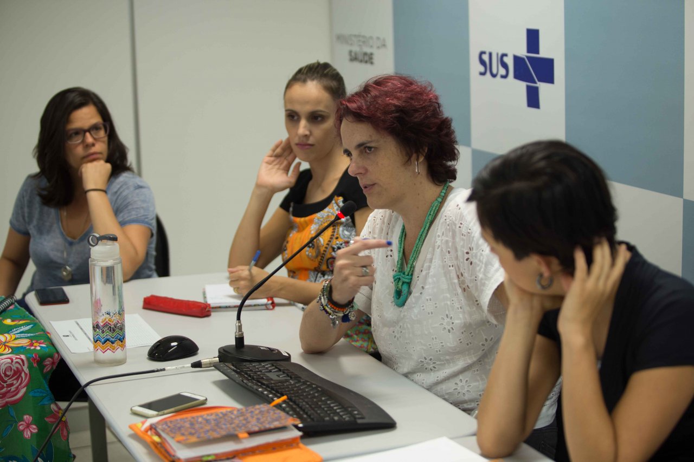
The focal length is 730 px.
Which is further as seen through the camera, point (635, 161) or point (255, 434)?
point (635, 161)

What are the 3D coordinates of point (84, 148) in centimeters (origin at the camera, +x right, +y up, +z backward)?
(-98, 31, -272)

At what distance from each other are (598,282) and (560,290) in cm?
9

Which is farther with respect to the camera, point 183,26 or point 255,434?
point 183,26

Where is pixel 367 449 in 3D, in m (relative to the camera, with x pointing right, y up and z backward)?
(0.03, -0.36, -1.20)

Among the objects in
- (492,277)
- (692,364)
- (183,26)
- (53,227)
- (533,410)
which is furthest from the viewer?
(183,26)

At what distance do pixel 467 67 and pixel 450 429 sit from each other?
1.95 m

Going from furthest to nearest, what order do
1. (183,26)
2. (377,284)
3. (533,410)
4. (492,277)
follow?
(183,26)
(377,284)
(492,277)
(533,410)

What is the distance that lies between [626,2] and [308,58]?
2.49 meters

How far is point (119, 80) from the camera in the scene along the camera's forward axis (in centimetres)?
403

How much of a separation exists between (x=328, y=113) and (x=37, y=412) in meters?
1.31

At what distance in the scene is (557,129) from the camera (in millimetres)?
2453

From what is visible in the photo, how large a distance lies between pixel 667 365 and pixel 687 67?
3.92 feet

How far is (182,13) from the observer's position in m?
4.10

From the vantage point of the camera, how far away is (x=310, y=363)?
1662 mm

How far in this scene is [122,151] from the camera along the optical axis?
111 inches

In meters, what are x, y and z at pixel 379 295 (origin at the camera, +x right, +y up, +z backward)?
(0.08, -0.15, -1.72)

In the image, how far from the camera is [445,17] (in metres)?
3.07

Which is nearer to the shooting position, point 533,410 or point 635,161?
point 533,410

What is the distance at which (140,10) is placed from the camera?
4004 mm

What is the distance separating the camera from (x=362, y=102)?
1.67m

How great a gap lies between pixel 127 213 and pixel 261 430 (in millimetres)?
1703

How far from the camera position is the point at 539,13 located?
249 centimetres
